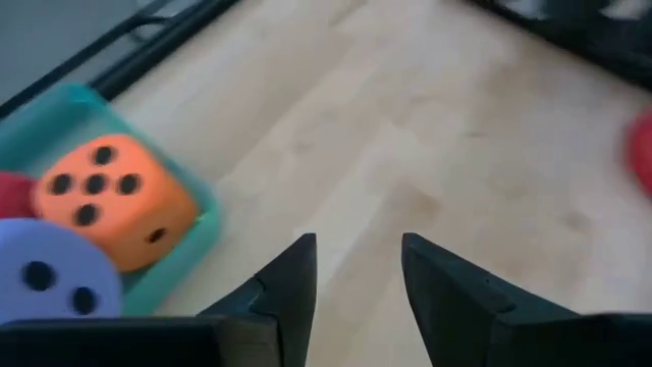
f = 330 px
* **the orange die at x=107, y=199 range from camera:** 8.8 inches
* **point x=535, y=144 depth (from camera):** 14.1 inches
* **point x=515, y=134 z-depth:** 14.2 inches
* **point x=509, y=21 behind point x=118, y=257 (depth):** 7.8 inches
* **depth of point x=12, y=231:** 6.8 inches
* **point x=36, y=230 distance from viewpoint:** 7.2 inches
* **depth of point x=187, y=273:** 11.2 inches
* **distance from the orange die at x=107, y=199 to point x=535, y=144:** 15.9 inches
